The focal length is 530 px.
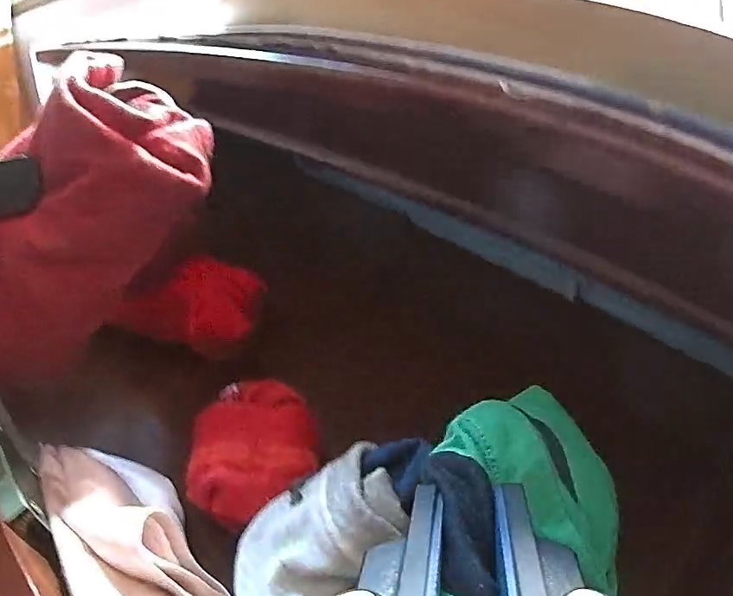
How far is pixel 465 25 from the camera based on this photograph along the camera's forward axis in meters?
0.211

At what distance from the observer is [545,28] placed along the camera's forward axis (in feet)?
0.612

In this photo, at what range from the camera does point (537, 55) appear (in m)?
0.197

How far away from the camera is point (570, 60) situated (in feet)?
0.616

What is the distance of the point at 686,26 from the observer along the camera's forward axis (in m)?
0.145

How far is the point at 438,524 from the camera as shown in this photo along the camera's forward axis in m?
0.096

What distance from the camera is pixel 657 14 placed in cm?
15.1

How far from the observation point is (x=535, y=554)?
0.081 metres
